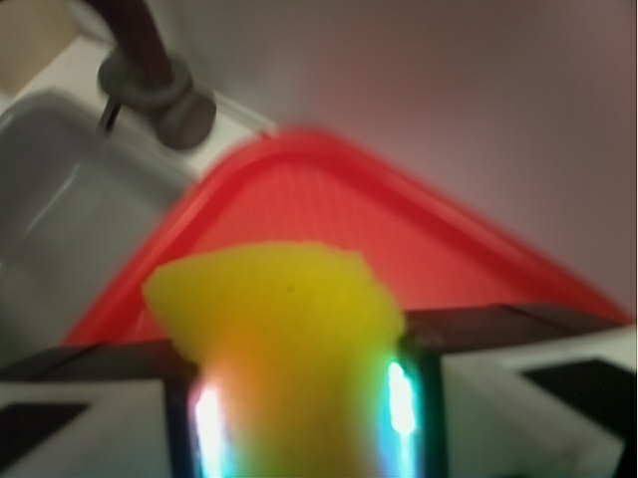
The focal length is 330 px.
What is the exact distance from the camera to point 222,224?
0.18m

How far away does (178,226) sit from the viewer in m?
0.16

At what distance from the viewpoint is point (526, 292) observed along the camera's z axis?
0.17m

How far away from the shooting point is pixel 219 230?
0.580ft

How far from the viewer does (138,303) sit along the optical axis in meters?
0.16
